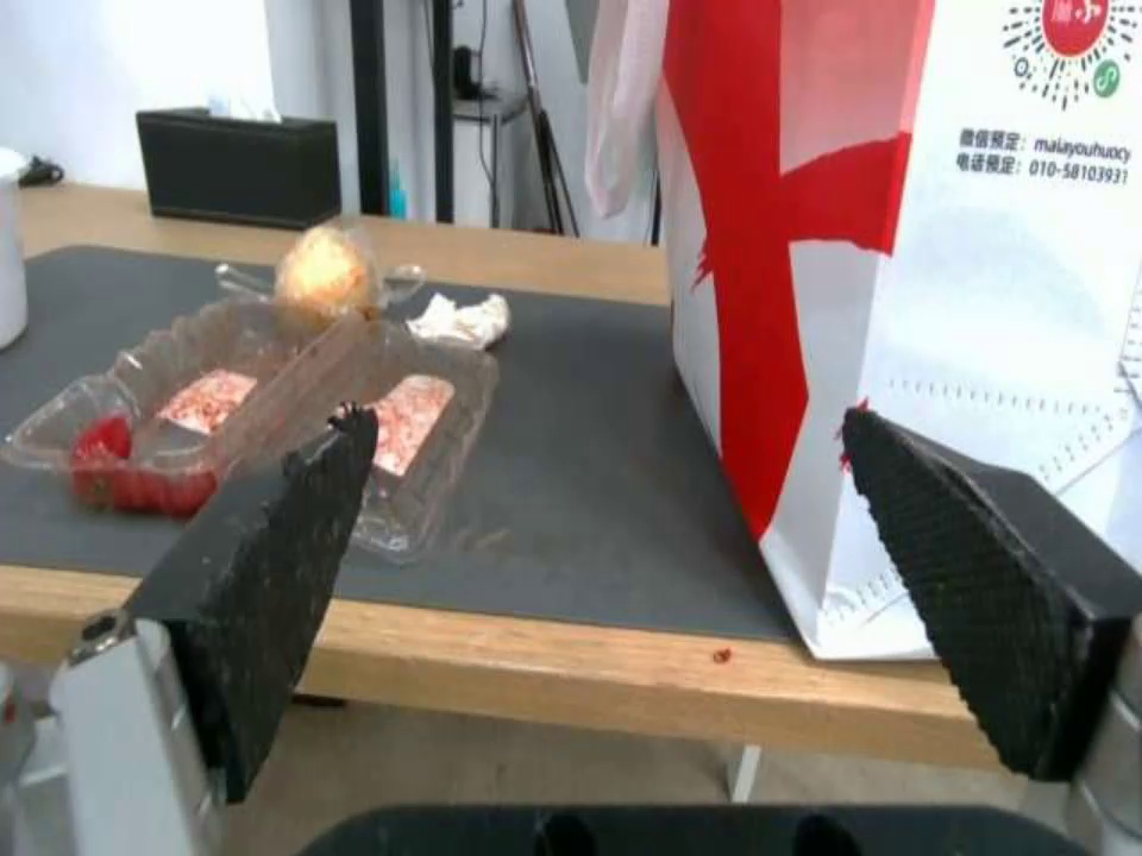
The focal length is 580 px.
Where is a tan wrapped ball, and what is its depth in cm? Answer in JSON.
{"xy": [325, 272], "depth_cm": 48.4}
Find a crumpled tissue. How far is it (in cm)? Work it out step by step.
Location: (463, 319)
Endpoints: (407, 320), (508, 322)
Apparent size = sqrt((508 - 407)**2 + (322 - 320)**2) = 101 px
Real size ~ 9.3 cm
Depth = focal length * real size / apparent size = 580 * 9.3 / 101 = 53.4 cm
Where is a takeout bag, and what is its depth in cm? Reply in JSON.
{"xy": [905, 272], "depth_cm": 22.5}
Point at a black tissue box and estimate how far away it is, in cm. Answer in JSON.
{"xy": [239, 165], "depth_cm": 72.9}
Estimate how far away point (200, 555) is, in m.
0.080
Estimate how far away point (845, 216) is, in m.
0.229
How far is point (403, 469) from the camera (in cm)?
34.4
